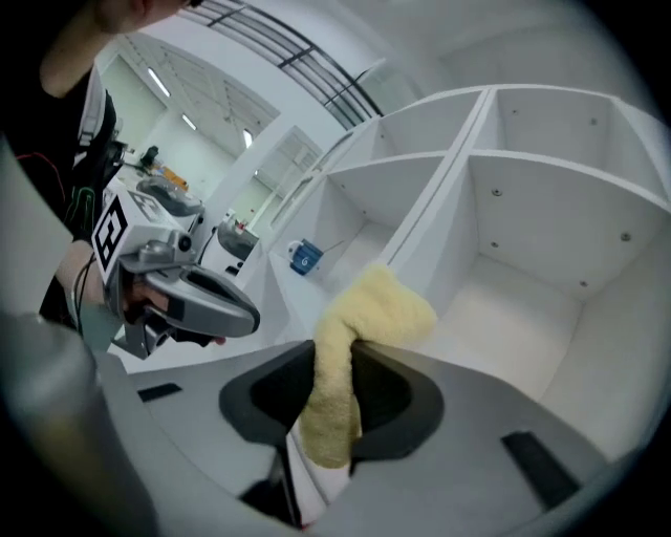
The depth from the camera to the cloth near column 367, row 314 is 107 millimetres.
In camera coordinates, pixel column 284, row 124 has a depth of 1467 millimetres.
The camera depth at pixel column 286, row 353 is 81 millimetres.
